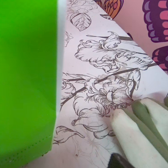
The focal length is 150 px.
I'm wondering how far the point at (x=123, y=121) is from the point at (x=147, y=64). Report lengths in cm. around 13.7 cm
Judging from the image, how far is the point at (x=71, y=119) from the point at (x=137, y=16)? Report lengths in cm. around 26.6 cm
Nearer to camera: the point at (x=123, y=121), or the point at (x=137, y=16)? the point at (x=123, y=121)
